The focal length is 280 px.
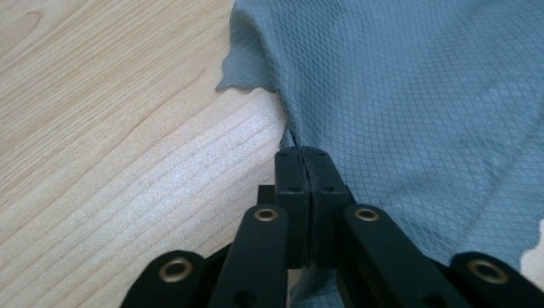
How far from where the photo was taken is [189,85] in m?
0.135

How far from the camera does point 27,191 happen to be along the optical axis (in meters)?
0.124

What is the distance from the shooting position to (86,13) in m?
0.153

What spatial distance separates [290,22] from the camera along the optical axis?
0.389ft

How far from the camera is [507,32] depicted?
0.375ft

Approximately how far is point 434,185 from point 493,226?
0.022 m

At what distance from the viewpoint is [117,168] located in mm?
125

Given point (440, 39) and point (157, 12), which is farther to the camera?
point (157, 12)

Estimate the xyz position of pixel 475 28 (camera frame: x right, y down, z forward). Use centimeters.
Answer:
(8.9, -5.5, 12.1)

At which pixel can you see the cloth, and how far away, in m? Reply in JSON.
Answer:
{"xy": [411, 96], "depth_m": 0.110}

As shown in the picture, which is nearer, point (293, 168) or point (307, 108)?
point (293, 168)

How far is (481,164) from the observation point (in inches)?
3.79

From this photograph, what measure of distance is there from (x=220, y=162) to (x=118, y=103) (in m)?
0.060

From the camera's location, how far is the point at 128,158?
0.126 metres

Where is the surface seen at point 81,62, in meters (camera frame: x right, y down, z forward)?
(-0.099, -0.048, 0.144)

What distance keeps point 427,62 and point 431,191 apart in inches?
2.25

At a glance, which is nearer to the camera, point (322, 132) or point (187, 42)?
point (322, 132)

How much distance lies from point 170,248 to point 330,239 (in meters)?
0.069
